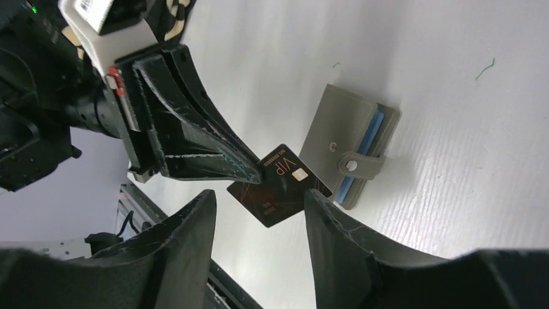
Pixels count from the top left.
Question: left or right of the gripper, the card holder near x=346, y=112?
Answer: Right

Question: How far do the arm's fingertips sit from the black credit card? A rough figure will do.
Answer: 10 cm

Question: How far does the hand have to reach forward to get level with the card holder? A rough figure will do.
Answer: 13 cm

